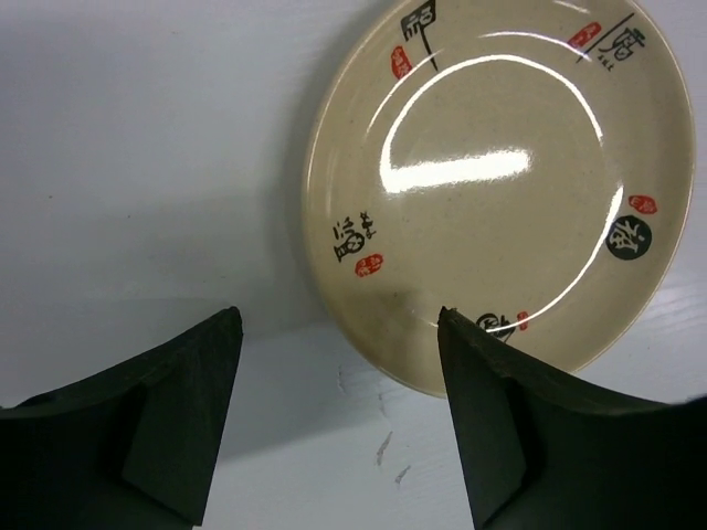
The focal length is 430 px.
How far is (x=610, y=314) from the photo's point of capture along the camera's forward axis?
17.7 cm

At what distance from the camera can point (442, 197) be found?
0.15m

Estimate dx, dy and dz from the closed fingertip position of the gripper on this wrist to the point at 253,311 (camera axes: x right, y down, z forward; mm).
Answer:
(-29, -2, 1)

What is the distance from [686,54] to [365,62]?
13.5 centimetres

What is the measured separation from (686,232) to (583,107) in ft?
0.27

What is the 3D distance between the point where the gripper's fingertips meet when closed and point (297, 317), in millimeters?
16

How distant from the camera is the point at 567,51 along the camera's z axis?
151 millimetres

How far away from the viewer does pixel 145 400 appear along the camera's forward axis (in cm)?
8.3

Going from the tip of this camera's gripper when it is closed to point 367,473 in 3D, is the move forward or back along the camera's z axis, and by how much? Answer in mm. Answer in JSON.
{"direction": "forward", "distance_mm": 29}

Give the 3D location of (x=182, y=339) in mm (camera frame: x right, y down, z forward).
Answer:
(-46, 19, 113)

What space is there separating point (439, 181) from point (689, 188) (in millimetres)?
102

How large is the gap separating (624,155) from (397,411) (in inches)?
5.30

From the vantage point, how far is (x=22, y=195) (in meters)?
0.12

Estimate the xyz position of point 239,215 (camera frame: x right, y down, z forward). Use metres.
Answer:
(-0.039, -0.016, 0.141)

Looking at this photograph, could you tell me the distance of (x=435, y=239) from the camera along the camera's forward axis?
15.8 cm

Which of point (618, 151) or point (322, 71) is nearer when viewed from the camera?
point (322, 71)

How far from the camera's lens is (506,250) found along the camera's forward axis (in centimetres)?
16.6

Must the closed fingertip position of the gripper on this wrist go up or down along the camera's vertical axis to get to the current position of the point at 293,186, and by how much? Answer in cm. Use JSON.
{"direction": "up", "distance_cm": 4.5}

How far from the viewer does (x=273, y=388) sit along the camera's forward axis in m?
0.16

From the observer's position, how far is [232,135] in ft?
0.44

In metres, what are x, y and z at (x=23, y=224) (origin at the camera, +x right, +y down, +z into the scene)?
(-0.099, -0.012, 0.127)

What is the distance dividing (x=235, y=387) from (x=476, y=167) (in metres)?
0.12

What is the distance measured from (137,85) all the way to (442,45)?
3.72 inches

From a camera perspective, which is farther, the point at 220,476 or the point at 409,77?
the point at 220,476
